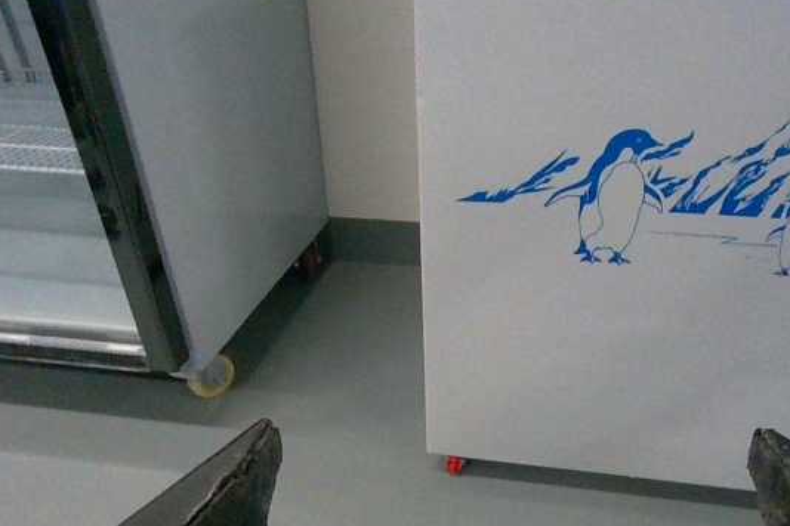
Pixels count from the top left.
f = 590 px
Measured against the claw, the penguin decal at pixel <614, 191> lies right.
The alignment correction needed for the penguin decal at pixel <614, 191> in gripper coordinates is 0.13 m to the right and 0.09 m down.
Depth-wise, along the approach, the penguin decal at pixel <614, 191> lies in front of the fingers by 0.42 m.
